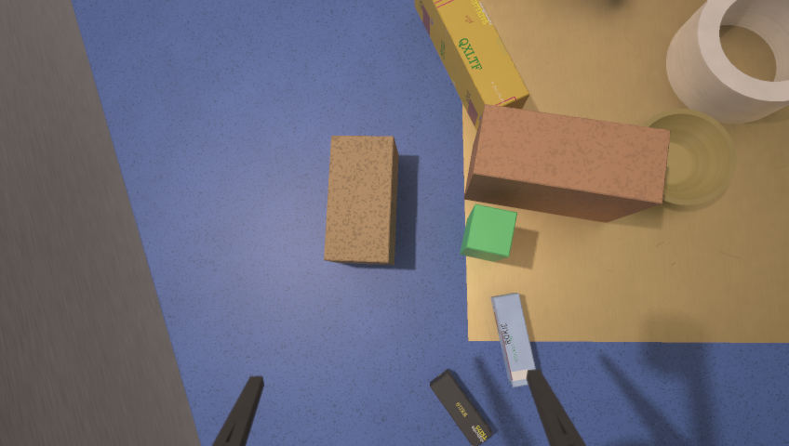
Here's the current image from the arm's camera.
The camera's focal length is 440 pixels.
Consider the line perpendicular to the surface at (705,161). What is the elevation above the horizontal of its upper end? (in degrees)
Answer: 44
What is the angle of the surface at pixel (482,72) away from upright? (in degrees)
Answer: 90
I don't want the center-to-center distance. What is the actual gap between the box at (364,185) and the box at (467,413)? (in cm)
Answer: 9.9
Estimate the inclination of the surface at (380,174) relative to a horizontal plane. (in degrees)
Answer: 0
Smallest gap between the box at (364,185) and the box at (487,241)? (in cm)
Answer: 5.7
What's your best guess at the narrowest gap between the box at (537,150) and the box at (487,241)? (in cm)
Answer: 1.7
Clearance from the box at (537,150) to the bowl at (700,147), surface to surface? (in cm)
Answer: 0.4
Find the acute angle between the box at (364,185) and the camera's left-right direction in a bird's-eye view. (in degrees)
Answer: 88
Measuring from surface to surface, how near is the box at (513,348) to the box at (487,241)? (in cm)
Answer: 2.9
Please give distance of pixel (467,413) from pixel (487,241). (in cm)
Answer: 14.7
